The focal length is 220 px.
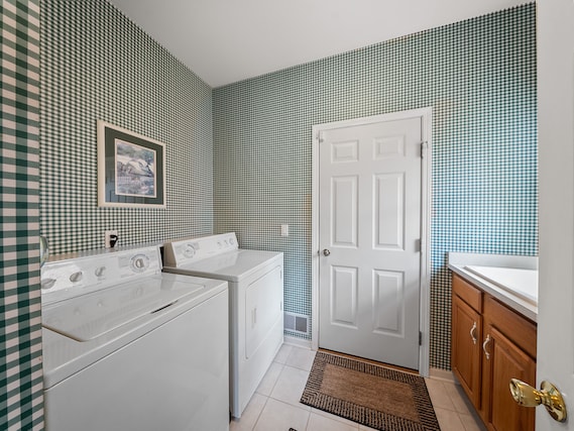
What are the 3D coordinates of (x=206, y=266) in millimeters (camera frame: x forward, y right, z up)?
(1526, -548, -352)

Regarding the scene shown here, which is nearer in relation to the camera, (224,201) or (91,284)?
(91,284)

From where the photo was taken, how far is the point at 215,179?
8.04 ft

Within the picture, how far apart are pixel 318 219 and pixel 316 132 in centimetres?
79

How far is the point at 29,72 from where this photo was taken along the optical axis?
41cm

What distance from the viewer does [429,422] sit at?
1331mm

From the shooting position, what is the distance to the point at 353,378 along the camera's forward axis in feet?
5.56

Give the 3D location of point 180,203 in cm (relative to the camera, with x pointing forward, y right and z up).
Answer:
(205, -98, 11)

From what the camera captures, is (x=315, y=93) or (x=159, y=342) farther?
(x=315, y=93)

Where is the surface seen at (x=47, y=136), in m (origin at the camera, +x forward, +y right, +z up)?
(1.23, -1.30, 0.43)

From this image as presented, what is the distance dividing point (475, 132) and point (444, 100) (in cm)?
33

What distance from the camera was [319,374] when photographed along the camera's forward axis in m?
1.73

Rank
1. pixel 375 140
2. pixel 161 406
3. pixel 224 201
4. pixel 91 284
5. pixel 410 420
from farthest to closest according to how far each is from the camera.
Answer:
1. pixel 224 201
2. pixel 375 140
3. pixel 410 420
4. pixel 91 284
5. pixel 161 406

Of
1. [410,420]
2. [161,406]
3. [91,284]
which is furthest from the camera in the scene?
[410,420]

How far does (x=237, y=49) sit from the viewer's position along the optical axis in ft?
6.29

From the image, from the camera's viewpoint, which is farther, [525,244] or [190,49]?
[190,49]

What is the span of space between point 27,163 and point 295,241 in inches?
71.9

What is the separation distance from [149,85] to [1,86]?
173 centimetres

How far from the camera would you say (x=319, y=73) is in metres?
2.02

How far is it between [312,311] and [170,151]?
6.27 ft

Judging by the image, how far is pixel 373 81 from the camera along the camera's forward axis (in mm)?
1852

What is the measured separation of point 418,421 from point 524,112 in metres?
2.14

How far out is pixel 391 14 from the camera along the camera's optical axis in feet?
5.14
